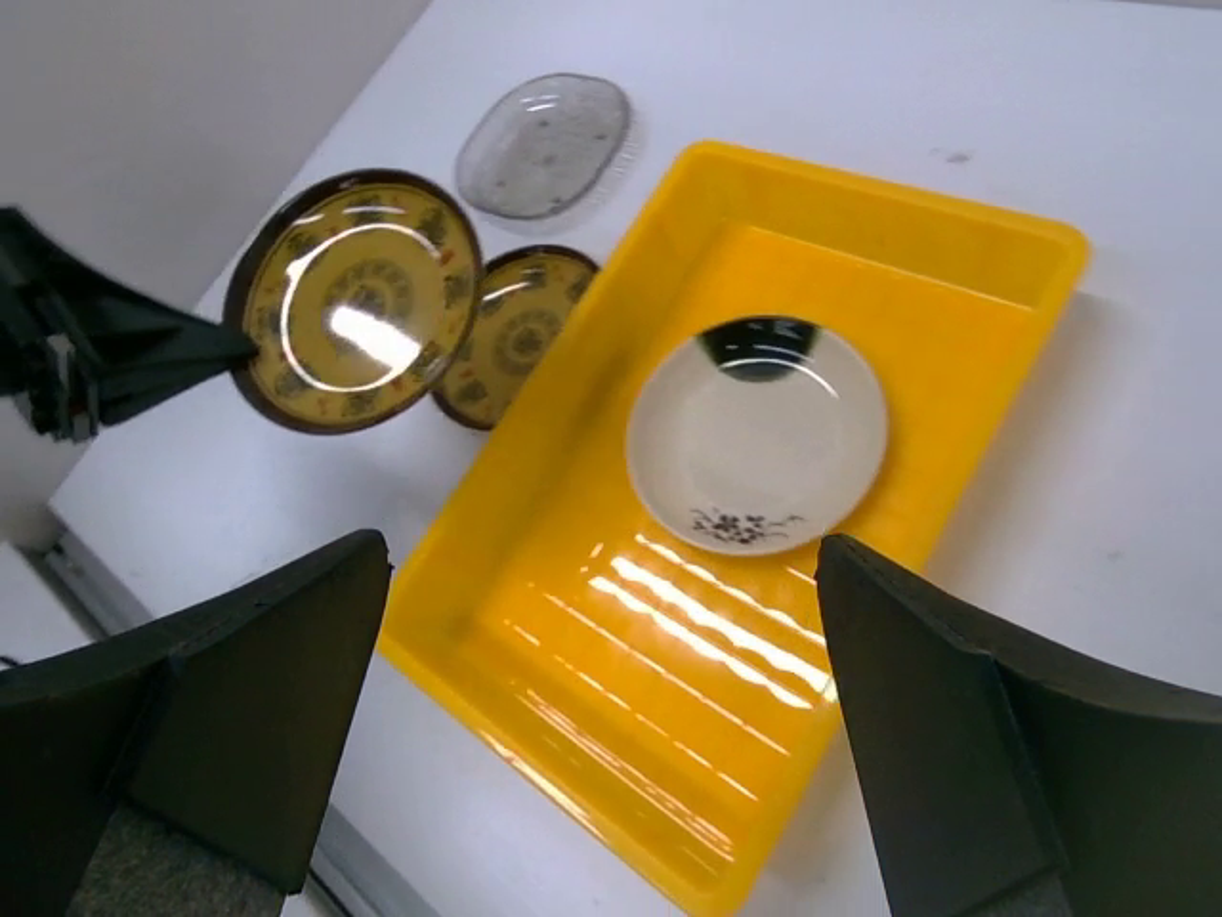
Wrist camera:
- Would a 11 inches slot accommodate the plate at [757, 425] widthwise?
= yes
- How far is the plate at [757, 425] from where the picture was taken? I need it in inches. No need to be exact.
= 18
